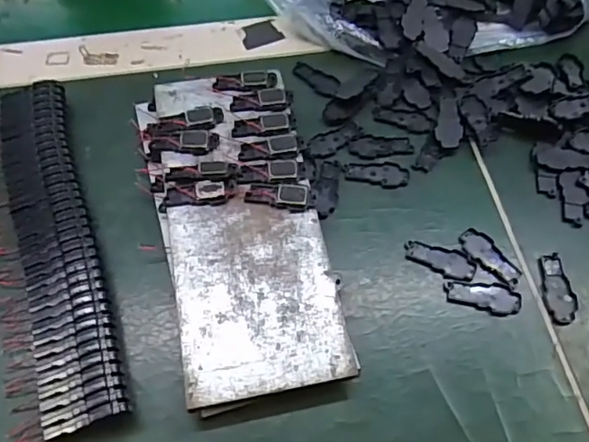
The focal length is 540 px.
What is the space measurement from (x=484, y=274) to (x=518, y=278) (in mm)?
18

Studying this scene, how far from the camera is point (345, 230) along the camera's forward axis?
309 mm

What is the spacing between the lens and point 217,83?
0.34 meters

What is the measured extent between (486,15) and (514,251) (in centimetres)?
18.8

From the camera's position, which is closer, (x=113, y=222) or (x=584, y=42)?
(x=113, y=222)

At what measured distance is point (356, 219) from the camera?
12.31 inches

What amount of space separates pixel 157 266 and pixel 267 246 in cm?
6.3

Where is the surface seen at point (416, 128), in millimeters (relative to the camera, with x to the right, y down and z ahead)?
(78, -59, 345)

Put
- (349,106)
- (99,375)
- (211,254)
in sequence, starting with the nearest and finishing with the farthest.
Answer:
(99,375)
(211,254)
(349,106)

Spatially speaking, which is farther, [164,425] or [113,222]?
[113,222]

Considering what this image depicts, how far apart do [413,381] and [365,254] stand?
7.2 centimetres

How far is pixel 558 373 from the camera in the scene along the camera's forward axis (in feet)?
0.88

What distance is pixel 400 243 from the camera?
0.30 metres

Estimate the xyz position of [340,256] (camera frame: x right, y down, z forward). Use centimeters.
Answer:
(2.5, 2.0, 30.1)

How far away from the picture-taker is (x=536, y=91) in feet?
1.13

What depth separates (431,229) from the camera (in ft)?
1.01

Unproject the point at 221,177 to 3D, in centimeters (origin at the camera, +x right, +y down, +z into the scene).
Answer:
(-4.1, -2.4, 30.1)

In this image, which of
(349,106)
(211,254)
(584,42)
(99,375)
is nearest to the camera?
(99,375)

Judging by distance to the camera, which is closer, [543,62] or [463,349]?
[463,349]

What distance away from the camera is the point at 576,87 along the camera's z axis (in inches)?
13.97

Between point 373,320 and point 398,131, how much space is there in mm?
127

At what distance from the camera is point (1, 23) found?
0.39 m

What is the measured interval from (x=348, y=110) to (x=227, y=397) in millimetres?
193
